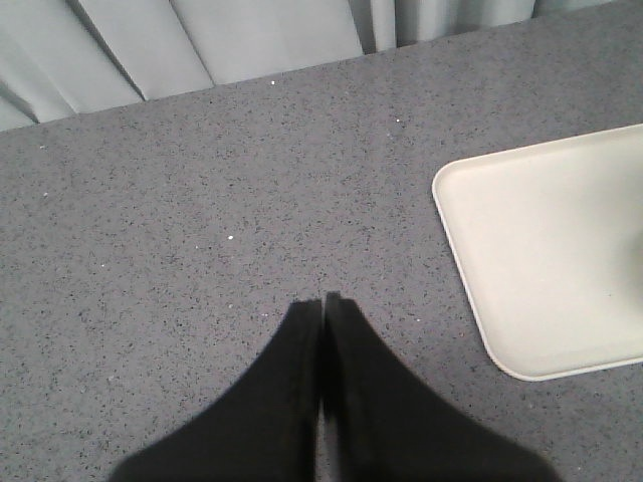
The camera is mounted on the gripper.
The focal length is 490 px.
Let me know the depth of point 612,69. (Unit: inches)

21.7 in

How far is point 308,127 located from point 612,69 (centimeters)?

34.3 cm

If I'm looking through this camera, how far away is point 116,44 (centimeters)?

54.2 cm

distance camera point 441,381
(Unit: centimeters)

40.2 cm

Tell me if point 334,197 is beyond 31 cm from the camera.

yes

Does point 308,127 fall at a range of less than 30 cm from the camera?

no

